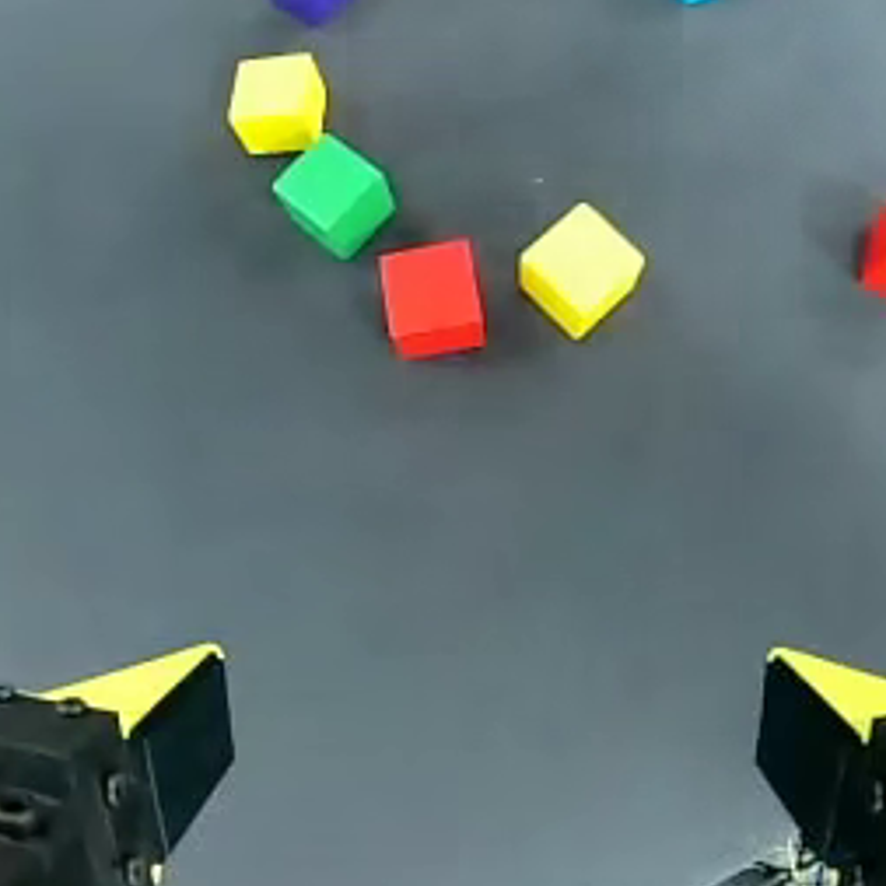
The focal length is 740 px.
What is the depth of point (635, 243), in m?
0.27
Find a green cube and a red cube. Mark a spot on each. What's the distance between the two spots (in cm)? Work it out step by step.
Green cube: pixel (330, 190), depth: about 25.0 cm
Red cube: pixel (432, 295), depth: about 24.0 cm
Offset in the image plane: about 5.4 cm
Depth offset = 25.0 - 24.0 = 1.0 cm
Total distance = sqrt(offset in the image plane^2 + depth offset^2) = sqrt(5.4^2 + 1.0^2) = 5.5 cm
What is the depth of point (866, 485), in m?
0.25
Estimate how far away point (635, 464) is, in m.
0.26
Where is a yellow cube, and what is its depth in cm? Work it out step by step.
Pixel: (579, 267)
Opposite edges: (544, 232), (613, 302)
Size in the image = sqrt((613 - 544)^2 + (302 - 232)^2) = 98 px
Physical size: about 3.3 cm
Distance from the camera = focal length * physical size / size in the image = 740 * 3.3 / 98 = 24.9 cm
